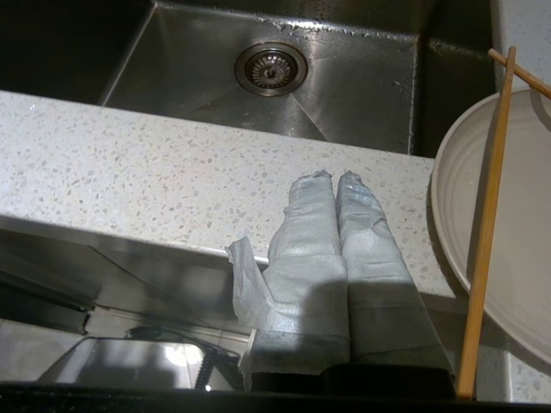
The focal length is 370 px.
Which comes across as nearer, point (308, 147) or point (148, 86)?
point (308, 147)

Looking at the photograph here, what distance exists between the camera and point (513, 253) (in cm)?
21.5

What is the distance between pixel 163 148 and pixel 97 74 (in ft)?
1.25

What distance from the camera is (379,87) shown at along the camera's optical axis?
0.57m

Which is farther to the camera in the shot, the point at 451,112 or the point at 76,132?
the point at 451,112

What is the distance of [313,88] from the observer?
0.58 metres

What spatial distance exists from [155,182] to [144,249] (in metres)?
0.04

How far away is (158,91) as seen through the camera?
589 mm

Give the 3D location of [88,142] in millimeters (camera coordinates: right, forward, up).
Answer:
(-129, 265, 45)

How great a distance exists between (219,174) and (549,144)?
22.8 centimetres

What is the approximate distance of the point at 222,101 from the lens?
1.884 ft

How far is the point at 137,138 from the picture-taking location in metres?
0.26

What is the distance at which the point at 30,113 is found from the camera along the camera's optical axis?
0.914 ft

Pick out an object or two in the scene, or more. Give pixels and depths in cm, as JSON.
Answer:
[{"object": "speckled counter", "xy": [129, 166], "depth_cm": 25.4}]

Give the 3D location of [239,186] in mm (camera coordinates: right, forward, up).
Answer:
(-23, 243, 13)

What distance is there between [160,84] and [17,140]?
0.36 meters

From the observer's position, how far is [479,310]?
17.3cm

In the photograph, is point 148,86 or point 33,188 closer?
point 33,188
